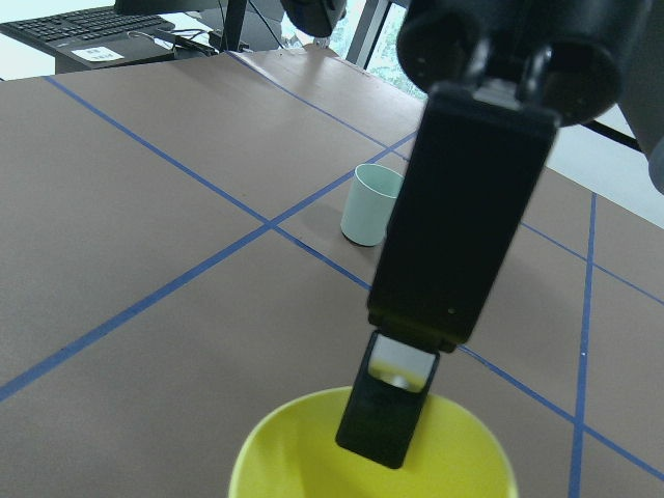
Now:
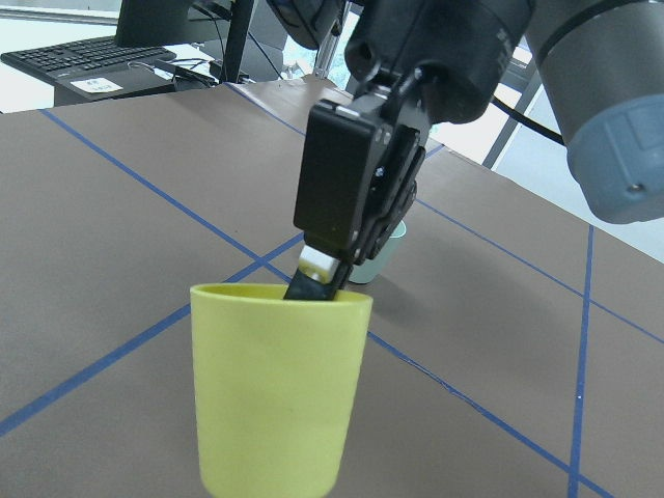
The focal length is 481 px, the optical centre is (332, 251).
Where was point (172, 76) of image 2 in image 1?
[172, 45]
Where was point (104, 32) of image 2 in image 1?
[101, 4]
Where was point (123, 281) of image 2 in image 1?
[137, 242]
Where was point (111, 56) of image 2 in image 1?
[110, 26]
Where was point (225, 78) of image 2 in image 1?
[226, 47]
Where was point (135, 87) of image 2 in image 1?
[136, 56]
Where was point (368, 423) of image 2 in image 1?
hidden
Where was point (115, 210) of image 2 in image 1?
[124, 174]
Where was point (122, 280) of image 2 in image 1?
[136, 241]
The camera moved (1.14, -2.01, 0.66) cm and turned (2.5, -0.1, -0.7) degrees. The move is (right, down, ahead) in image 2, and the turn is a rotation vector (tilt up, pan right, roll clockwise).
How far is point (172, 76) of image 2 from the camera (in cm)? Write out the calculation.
Match in image 1: (172, 45)
Lens distortion: small
Corrected for the turn = (172, 45) rotated by (-2.5, 0.1, 0.7) degrees = (178, 68)
Disparity in y = 68 - 76 = -8 px, too small to triangulate
Estimated depth ≈ 108.1 cm
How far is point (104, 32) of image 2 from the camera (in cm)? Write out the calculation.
Match in image 1: (101, 4)
Lens distortion: small
Corrected for the turn = (101, 4) rotated by (-2.5, 0.1, 0.7) degrees = (110, 27)
Disparity in x = 110 - 104 = 6 px, too small to triangulate
Estimated depth ≈ 126.7 cm
